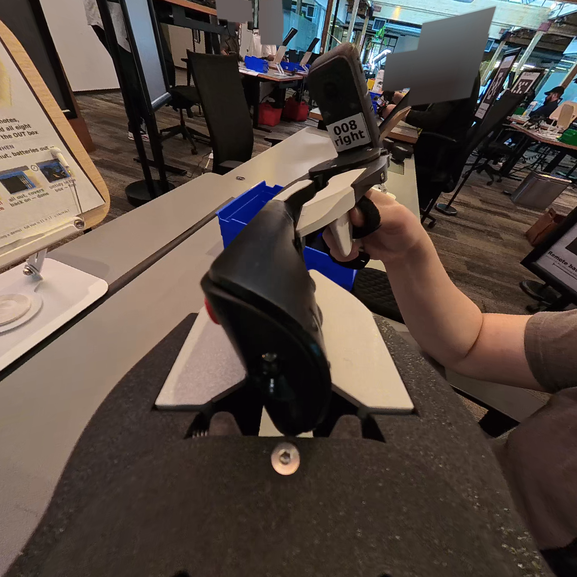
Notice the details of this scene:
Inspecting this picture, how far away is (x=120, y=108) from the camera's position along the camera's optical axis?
3674mm

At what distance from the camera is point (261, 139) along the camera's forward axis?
364.7 cm

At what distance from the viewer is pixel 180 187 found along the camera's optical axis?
0.733 metres

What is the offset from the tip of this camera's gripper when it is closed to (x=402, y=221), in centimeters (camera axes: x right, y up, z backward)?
(11.8, 6.0, -10.3)

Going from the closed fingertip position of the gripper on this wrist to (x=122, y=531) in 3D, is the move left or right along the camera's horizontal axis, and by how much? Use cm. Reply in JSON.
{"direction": "left", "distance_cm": 2.6}

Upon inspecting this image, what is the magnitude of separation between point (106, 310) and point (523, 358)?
607mm

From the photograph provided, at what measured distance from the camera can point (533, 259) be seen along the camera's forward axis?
679 mm

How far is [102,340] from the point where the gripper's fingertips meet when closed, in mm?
360

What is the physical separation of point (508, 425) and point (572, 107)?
4771 mm

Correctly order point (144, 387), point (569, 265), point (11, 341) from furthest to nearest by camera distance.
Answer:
point (569, 265), point (11, 341), point (144, 387)

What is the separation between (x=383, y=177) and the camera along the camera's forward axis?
0.199 metres

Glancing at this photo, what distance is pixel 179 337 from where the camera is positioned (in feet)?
0.271

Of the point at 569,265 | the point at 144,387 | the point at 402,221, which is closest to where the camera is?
the point at 144,387

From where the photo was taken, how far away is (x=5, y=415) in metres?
0.278

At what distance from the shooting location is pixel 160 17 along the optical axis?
1711mm

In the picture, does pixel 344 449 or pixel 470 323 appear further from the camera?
pixel 470 323

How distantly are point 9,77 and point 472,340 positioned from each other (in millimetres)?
647

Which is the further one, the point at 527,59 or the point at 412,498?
the point at 527,59

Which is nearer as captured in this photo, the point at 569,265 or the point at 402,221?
the point at 402,221

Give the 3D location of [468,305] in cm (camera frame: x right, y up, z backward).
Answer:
(25.1, -2.3, -33.9)

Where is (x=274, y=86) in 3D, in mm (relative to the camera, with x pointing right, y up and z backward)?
(-231, 3342, -3997)

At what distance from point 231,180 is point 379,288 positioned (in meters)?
0.621

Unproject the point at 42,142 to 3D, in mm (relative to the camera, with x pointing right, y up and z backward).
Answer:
(-300, 178, -296)

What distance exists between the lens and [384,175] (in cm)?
20.0

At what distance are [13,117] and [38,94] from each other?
0.150 ft

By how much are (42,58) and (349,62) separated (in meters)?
0.919

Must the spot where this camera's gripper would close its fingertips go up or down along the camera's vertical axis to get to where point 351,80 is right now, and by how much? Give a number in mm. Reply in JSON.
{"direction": "up", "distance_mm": 170}
